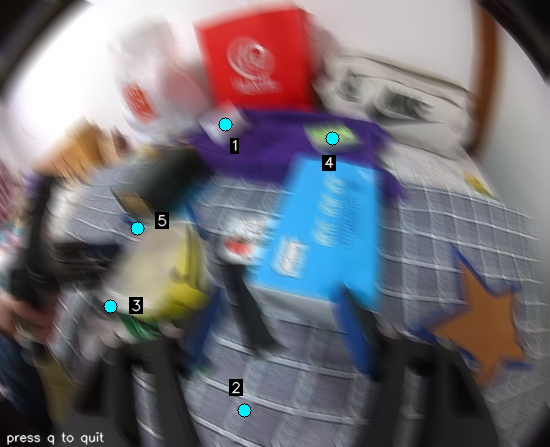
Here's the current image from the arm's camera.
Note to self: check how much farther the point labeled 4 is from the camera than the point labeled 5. ~0.045 m.
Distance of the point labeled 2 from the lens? ~0.121 m.
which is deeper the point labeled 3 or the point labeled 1 The point labeled 1.
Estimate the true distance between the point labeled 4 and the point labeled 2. ~0.367 m.
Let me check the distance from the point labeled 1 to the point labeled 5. ~0.247 m.
